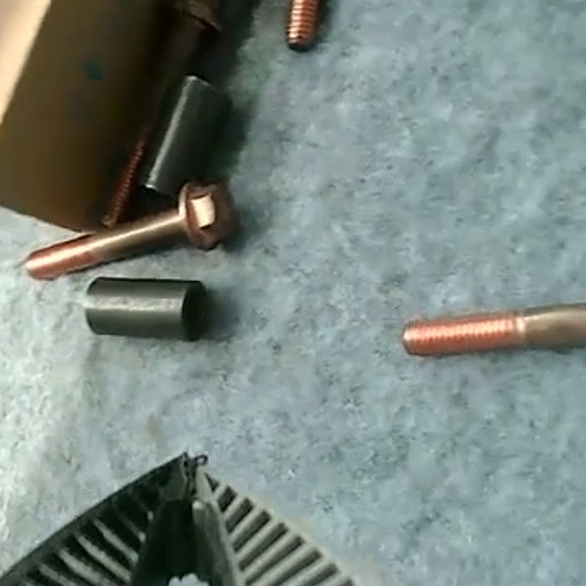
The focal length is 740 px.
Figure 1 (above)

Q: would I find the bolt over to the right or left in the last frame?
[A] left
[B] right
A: A
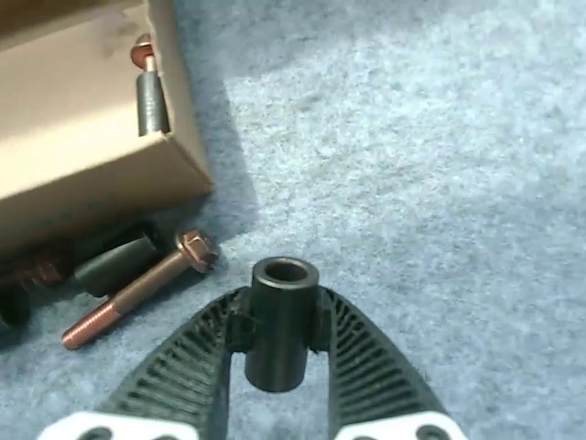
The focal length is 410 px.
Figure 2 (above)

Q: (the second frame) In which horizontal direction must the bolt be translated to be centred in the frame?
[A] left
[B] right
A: B
